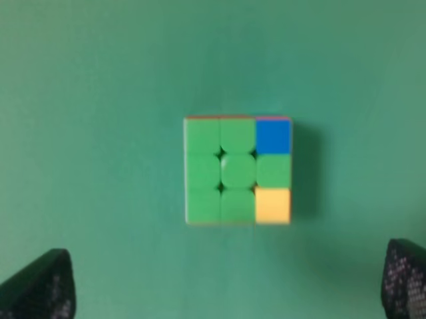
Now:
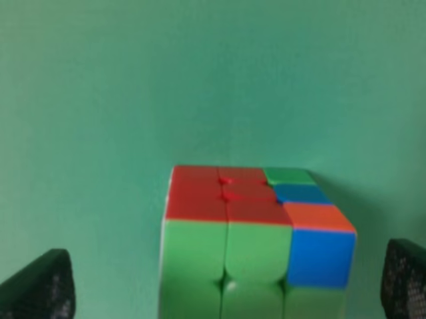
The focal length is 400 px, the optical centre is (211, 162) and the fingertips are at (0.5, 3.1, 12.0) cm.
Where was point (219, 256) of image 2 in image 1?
[217, 139]
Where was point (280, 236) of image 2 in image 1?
[249, 125]
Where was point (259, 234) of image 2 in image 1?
[237, 124]
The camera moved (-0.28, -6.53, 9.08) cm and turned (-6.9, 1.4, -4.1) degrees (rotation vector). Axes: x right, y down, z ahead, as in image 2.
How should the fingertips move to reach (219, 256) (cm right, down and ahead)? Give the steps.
Same point in image 1: (217, 139)
Lens distortion: small
With the camera's turn undone = (217, 139) rotated by (6.9, -1.4, 4.1) degrees = (211, 90)
Disparity in y = 90 - 256 = -166 px
Pixels from centre = 90 - 162 = -72 px
Depth = (focal length * move down - pixels from centre * move ahead) / disparity = (400 * (-6.53) - (-72) * 9.08) / (-166) = (-2612 - (-653.76)) / (-166) = -1958.24 / (-166) = 11.8 cm
Right of the camera = (x - centre x) * depth / focal length = (219 - 211) * 11.8 / 400 = 0.2 cm
Down from the camera = (y - centre y) * depth / focal length = (256 - 162) * 11.8 / 400 = 2.8 cm
Offset = (right, down, depth) - fingertips = (0.2, 2.8, 11.8) - (0.5, 3.1, 12.0) = (-0.3, -0.3, -0.2) cm
Between the fingers? yes
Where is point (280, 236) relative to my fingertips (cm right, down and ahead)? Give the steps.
Same point in image 1: (249, 125)
Lens distortion: small
With the camera's turn undone = (249, 125) rotated by (6.9, -1.4, 4.1) degrees = (244, 78)
Disparity in y = 78 - 236 = -158 px
Pixels from centre = 78 - 162 = -84 px
Depth = (focal length * move down - pixels from centre * move ahead) / disparity = (400 * (-6.53) - (-84) * 9.08) / (-158) = (-2612 - (-762.72)) / (-158) = -1849.28 / (-158) = 11.7 cm
Right of the camera = (x - centre x) * depth / focal length = (280 - 211) * 11.7 / 400 = 2.0 cm
Down from the camera = (y - centre y) * depth / focal length = (236 - 162) * 11.7 / 400 = 2.2 cm
Offset = (right, down, depth) - fingertips = (2.0, 2.2, 11.7) - (0.5, 3.1, 12.0) = (1.5, -0.9, -0.3) cm
Between the fingers? yes
